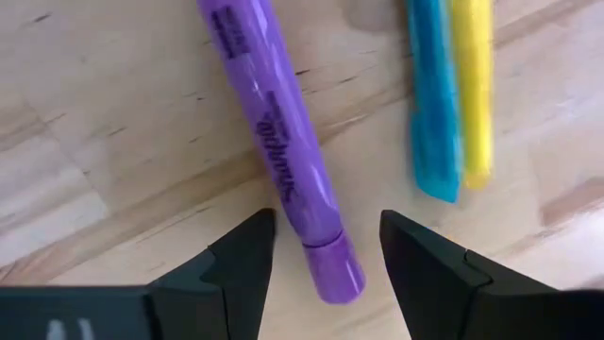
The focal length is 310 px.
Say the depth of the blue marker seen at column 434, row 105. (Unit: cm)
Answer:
9.6 cm.
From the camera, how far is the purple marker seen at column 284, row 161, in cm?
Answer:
8.6 cm.
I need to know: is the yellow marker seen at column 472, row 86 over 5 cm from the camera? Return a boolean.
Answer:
True
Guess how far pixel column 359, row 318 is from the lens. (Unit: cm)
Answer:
13.1 cm.
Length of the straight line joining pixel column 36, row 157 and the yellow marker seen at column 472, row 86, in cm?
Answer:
13.3 cm.
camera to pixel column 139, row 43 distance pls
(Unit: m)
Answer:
0.084 m.
